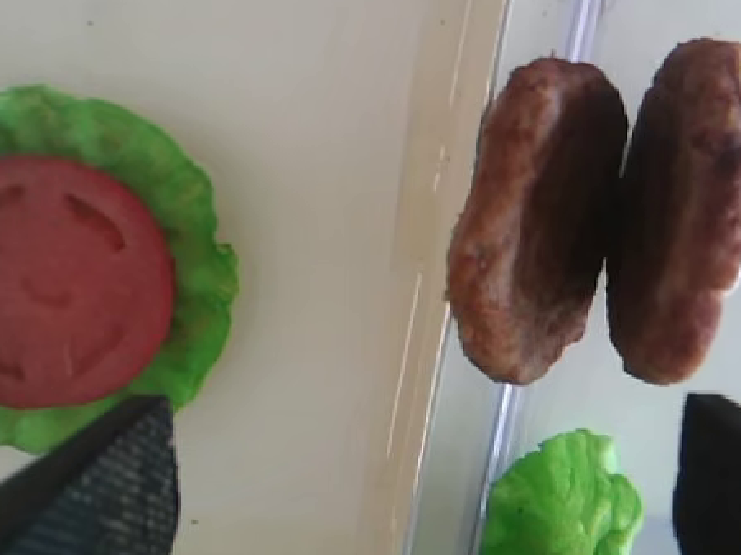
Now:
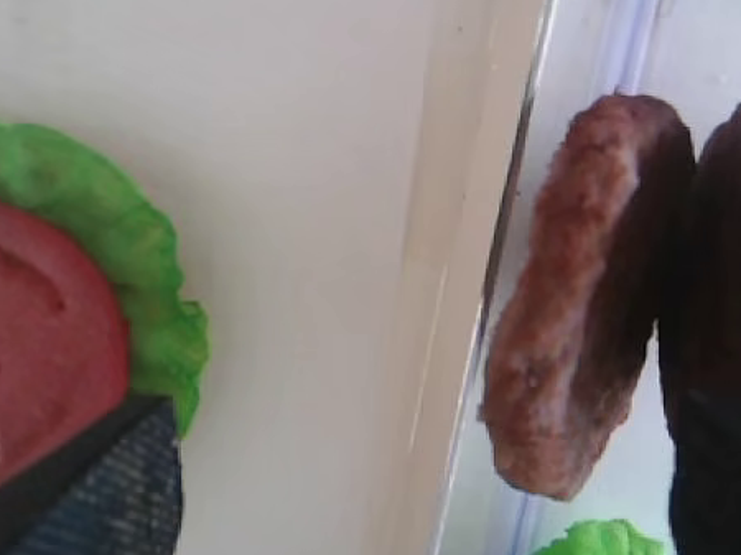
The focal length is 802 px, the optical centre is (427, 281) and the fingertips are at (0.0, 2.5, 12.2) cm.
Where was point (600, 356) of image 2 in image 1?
[546, 265]
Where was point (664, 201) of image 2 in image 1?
[599, 147]
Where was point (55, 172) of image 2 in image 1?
[118, 139]
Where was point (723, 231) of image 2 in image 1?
[645, 171]
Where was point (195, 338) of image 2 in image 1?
[227, 274]
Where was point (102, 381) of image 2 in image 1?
[154, 307]
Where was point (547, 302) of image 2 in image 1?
[492, 201]
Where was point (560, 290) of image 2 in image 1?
[501, 191]
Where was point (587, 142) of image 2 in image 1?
[521, 84]
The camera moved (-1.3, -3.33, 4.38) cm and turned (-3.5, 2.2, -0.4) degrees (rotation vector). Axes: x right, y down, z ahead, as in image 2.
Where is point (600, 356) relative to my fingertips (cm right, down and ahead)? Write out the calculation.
Same point in image 1: (546, 265)
Lens distortion: small
With the camera's turn undone = (546, 265) rotated by (3.5, -2.2, 0.4) degrees = (515, 217)
Disparity in y = 217 - 356 = -139 px
Pixels from centre = 217 - 281 = -64 px
Depth = (focal length * move down - pixels from centre * move ahead) / disparity = (802 * (-3.33) - (-64) * 4.38) / (-139) = (-2670.66 - (-280.32)) / (-139) = -2390.34 / (-139) = 17.2 cm
Right of the camera = (x - centre x) * depth / focal length = (600 - 427) * 17.2 / 802 = 3.7 cm
Down from the camera = (y - centre y) * depth / focal length = (356 - 281) * 17.2 / 802 = 1.6 cm
Offset = (right, down, depth) - fingertips = (3.7, 1.6, 17.2) - (0.0, 2.5, 12.2) = (3.7, -0.9, 5.0) cm
If I closed now, would that point be between the fingertips? no
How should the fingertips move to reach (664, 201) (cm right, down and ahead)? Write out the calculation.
Same point in image 1: (599, 147)
Lens distortion: small
With the camera's turn undone = (599, 147) rotated by (3.5, -2.2, 0.4) degrees = (570, 98)
Disparity in y = 98 - 201 = -103 px
Pixels from centre = 98 - 281 = -183 px
Depth = (focal length * move down - pixels from centre * move ahead) / disparity = (802 * (-3.33) - (-183) * 4.38) / (-103) = (-2670.66 - (-801.54)) / (-103) = -1869.12 / (-103) = 18.1 cm
Right of the camera = (x - centre x) * depth / focal length = (664 - 427) * 18.1 / 802 = 5.3 cm
Down from the camera = (y - centre y) * depth / focal length = (201 - 281) * 18.1 / 802 = -1.8 cm
Offset = (right, down, depth) - fingertips = (5.3, -1.8, 18.1) - (0.0, 2.5, 12.2) = (5.3, -4.3, 5.9) cm
If I closed now, would that point be between the fingertips? no
